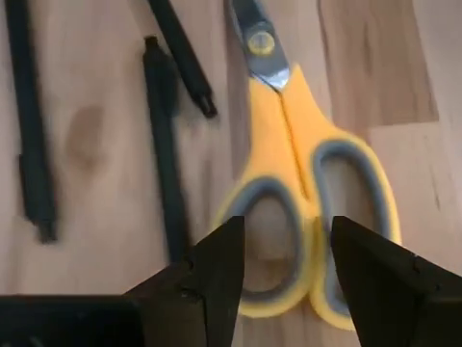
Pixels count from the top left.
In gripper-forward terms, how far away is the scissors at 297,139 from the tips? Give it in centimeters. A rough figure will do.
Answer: around 2cm
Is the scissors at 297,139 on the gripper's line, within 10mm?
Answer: nope
